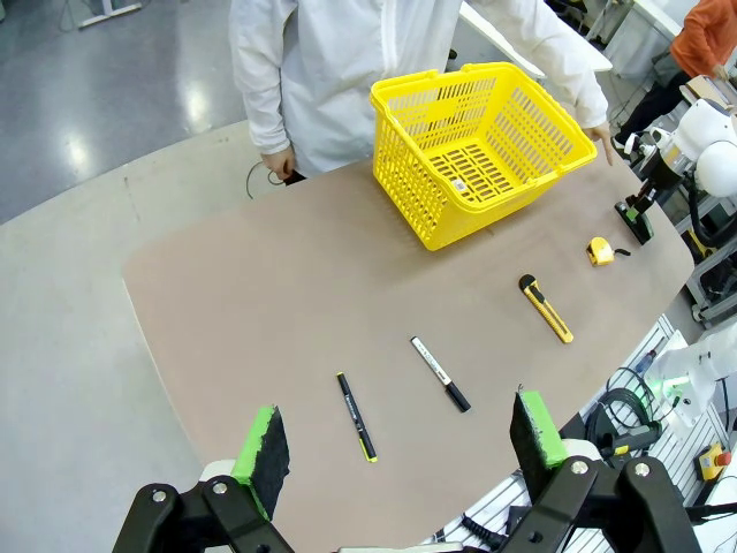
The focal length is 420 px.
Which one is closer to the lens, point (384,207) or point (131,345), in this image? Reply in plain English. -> Of point (384,207) and point (131,345), nearest the camera position is point (384,207).
